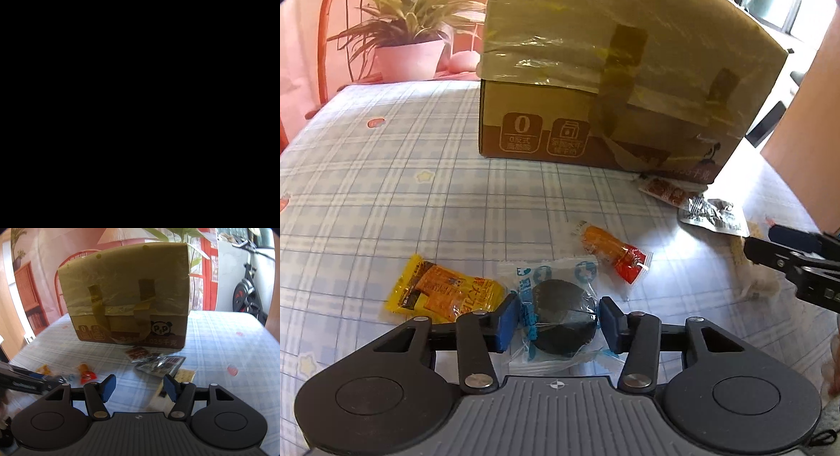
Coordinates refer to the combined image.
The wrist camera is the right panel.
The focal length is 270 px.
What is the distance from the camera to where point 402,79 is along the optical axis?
1.322 ft

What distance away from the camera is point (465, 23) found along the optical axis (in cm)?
38.0

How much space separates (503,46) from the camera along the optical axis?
0.544ft

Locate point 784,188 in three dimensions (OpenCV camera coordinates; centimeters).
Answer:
(48.7, -9.1, 42.4)

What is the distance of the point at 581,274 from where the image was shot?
0.145 meters

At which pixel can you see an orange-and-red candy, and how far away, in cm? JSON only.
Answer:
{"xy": [610, 248], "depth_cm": 19.5}

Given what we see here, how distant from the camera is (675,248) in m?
0.230

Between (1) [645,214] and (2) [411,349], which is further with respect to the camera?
(1) [645,214]

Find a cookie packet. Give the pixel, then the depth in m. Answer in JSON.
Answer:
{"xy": [559, 318], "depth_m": 0.124}

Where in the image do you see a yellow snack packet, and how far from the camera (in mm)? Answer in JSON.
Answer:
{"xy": [439, 295], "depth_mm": 145}

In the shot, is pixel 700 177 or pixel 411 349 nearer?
pixel 411 349

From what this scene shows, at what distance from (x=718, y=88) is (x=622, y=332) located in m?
0.245

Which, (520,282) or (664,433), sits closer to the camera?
(664,433)

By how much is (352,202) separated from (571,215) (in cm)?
20.1

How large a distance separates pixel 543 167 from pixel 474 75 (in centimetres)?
37.6

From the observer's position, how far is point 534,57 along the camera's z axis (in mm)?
176

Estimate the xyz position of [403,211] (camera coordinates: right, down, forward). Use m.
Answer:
(-0.129, -0.014, 0.192)

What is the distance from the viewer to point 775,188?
0.400m

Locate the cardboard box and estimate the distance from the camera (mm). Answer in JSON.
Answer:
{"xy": [620, 90], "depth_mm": 203}

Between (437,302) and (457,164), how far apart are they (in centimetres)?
14.6

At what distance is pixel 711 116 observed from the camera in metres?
0.227
